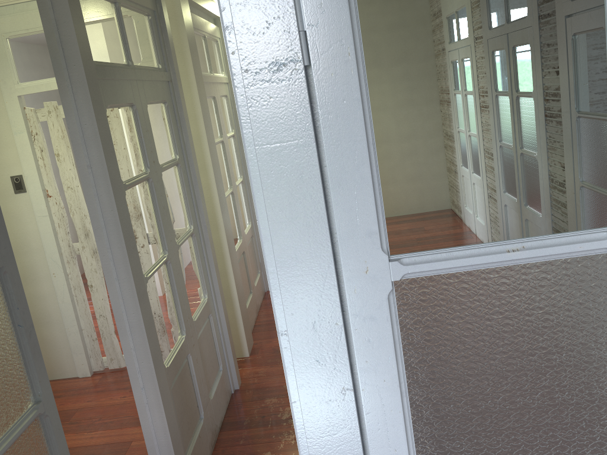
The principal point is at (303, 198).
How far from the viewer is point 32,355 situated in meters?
1.45

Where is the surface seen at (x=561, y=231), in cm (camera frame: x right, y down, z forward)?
(41, 5, 84)

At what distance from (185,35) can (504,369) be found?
10.5 feet

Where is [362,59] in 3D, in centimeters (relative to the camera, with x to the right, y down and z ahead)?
(9, -21, 80)

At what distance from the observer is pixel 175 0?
350 cm

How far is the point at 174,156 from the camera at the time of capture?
3.12 m

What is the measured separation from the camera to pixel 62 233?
12.8 feet

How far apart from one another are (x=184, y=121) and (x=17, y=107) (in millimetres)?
1374

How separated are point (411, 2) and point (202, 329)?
272 centimetres

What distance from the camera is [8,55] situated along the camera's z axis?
11.9 feet

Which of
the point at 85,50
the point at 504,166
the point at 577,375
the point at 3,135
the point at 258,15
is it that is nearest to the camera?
the point at 258,15

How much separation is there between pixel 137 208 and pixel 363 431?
10.5 ft

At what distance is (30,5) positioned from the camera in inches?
140

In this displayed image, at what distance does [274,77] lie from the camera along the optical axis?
79 cm

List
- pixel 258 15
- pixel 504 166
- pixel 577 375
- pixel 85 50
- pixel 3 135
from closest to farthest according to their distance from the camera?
pixel 258 15 < pixel 504 166 < pixel 577 375 < pixel 85 50 < pixel 3 135

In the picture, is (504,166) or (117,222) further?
(117,222)

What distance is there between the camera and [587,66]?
0.78 m

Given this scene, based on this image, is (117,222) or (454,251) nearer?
(454,251)

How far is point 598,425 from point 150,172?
221 cm

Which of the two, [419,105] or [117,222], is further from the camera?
[117,222]

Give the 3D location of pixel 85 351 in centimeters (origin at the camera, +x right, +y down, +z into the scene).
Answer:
(-169, 119, 407)

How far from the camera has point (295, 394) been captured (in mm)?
909

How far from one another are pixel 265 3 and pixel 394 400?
68 centimetres
